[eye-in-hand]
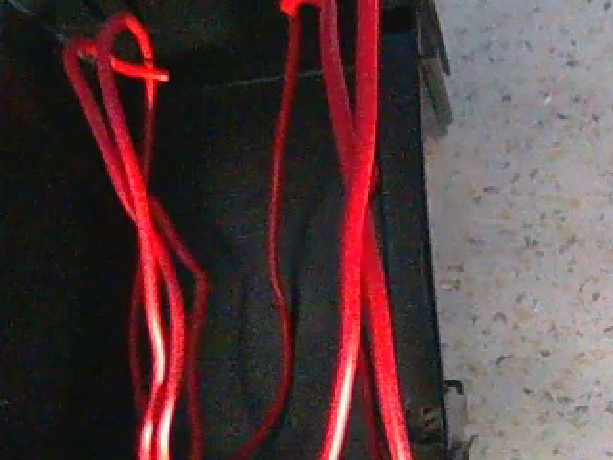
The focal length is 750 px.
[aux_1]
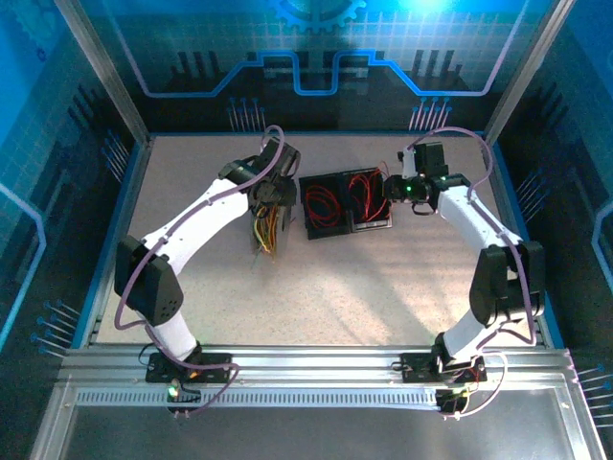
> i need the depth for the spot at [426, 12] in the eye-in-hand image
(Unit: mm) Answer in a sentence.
From the lens, the spot at [426, 12] in the eye-in-hand image is about 180mm away.
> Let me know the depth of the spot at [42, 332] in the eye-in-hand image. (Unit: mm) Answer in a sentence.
Seen from the camera, the spot at [42, 332] in the eye-in-hand image lies at a depth of 206mm.
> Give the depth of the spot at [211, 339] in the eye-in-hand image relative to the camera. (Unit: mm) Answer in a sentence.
Looking through the camera, the spot at [211, 339] in the eye-in-hand image is about 246mm away.
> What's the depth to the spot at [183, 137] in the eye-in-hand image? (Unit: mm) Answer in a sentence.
The spot at [183, 137] in the eye-in-hand image is at a depth of 263mm.
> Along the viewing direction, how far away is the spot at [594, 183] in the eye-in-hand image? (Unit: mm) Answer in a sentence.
The camera depth at the spot at [594, 183] in the eye-in-hand image is 228mm.
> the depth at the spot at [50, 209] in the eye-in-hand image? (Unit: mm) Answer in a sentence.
The distance from the camera to the spot at [50, 209] in the eye-in-hand image is 214mm.
